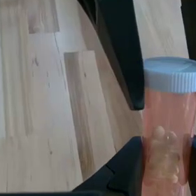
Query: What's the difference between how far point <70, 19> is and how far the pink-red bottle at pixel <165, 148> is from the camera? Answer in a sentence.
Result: Point <70, 19> sits deeper in the scene than the pink-red bottle at pixel <165, 148>, by 286 mm.
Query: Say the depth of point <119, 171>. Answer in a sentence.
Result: Measured from the camera, point <119, 171> is 69 mm away.
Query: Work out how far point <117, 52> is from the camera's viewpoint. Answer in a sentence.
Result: Looking through the camera, point <117, 52> is about 82 mm away.
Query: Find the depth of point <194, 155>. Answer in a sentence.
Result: Measured from the camera, point <194, 155> is 81 mm away.
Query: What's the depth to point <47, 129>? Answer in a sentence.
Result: The image puts point <47, 129> at a depth of 294 mm.
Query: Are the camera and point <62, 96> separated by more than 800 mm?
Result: no
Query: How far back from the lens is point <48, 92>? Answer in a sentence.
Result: The z-distance from the camera to point <48, 92> is 316 mm.
